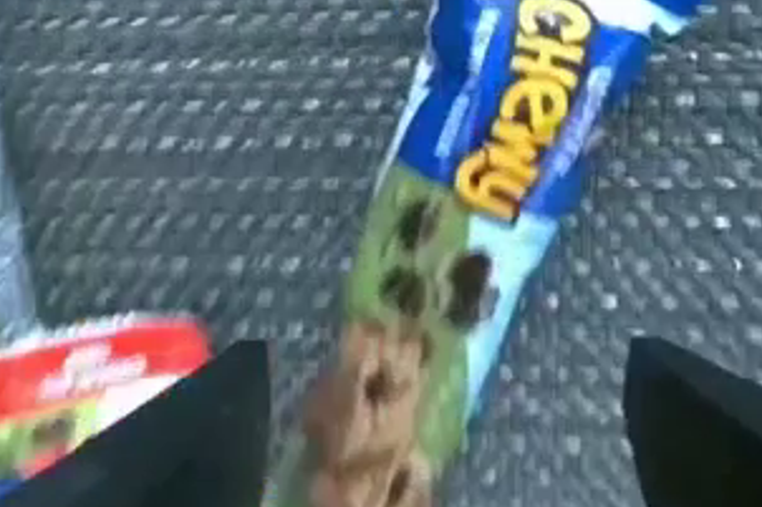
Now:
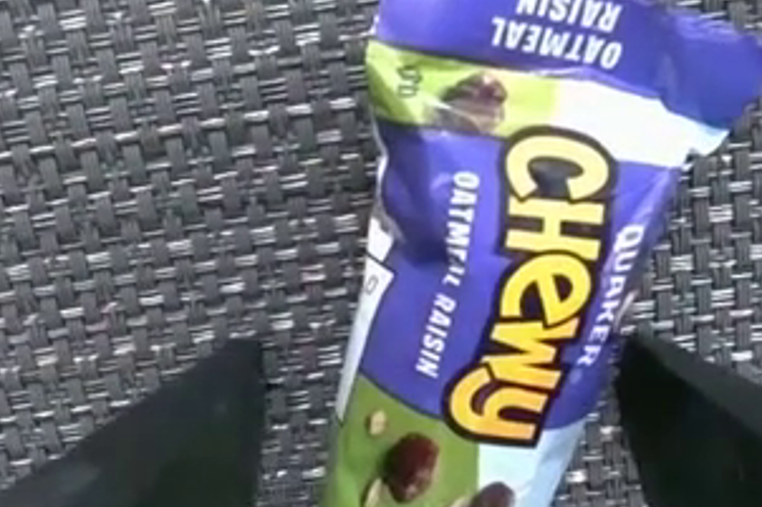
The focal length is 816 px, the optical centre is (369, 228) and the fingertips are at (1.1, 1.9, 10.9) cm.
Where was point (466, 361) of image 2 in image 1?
[471, 147]
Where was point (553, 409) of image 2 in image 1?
[531, 199]
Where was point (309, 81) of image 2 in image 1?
out of view
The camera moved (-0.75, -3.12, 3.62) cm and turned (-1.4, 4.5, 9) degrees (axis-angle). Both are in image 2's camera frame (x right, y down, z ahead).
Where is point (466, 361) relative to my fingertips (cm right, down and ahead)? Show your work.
Same point in image 1: (471, 147)
Lens distortion: small
Without the rotation = (471, 147) rotated by (1.4, -4.5, -9) degrees = (391, 118)
Shift in y = 118 - 361 = -243 px
Pixels from centre = 118 - 228 = -110 px
Depth = (focal length × move down - pixels from centre × move ahead) / shift = (816 × (-3.12) - (-110) × 3.62) / (-243) = (-2545.92 - (-398.2)) / (-243) = -2147.72 / (-243) = 8.8 cm
Right of the camera = (x - centre x) × depth / focal length = (466 - 369) × 8.8 / 816 = 1.0 cm
Down from the camera = (y - centre y) × depth / focal length = (361 - 228) × 8.8 / 816 = 1.4 cm
Offset = (right, down, depth) - fingertips = (1.0, 1.4, 8.8) - (1.1, 1.9, 10.9) = (-0.1, -0.5, -2.1) cm
If I closed now, would that point be between the fingertips? maybe
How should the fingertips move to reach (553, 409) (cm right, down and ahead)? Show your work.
Same point in image 1: (531, 199)
Lens distortion: small
Without the rotation = (531, 199) rotated by (1.4, -4.5, -9) degrees = (458, 160)
Shift in y = 160 - 409 = -249 px
Pixels from centre = 160 - 228 = -68 px
Depth = (focal length × move down - pixels from centre × move ahead) / shift = (816 × (-3.12) - (-68) × 3.62) / (-249) = (-2545.92 - (-246.16)) / (-249) = -2299.76 / (-249) = 9.2 cm
Right of the camera = (x - centre x) × depth / focal length = (553 - 369) × 9.2 / 816 = 2.1 cm
Down from the camera = (y - centre y) × depth / focal length = (409 - 228) × 9.2 / 816 = 2.0 cm
Offset = (right, down, depth) - fingertips = (2.1, 2.0, 9.2) - (1.1, 1.9, 10.9) = (1.0, 0.1, -1.7) cm
If I closed now, would that point be between the fingertips? yes
